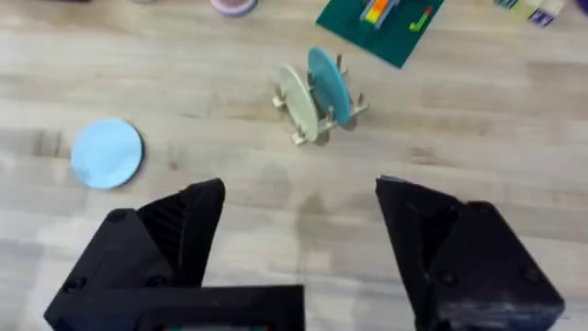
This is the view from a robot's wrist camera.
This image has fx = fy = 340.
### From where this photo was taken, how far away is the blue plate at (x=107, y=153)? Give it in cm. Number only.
53.7

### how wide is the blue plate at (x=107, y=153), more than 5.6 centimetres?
yep

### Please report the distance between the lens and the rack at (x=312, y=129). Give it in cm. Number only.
45.5

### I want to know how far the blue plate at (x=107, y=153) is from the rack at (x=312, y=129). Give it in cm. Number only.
33.7

